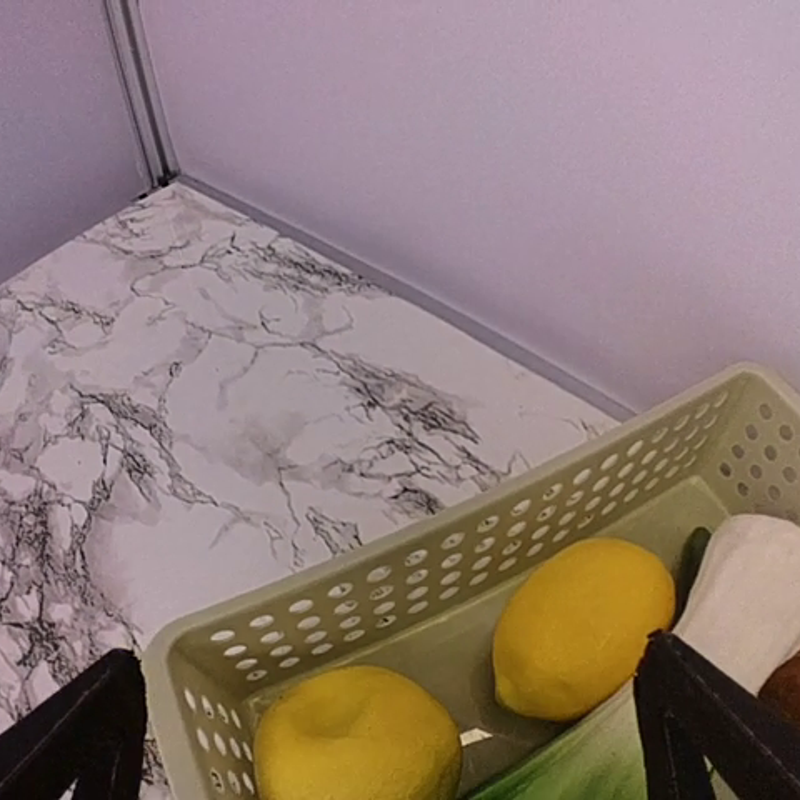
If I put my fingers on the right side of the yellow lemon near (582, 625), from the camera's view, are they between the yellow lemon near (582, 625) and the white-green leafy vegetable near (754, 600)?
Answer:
yes
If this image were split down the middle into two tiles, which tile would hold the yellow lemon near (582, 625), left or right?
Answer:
right
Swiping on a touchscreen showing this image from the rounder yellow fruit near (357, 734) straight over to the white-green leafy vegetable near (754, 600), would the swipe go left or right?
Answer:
right
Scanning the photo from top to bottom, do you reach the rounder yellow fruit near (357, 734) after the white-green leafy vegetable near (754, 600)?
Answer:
yes
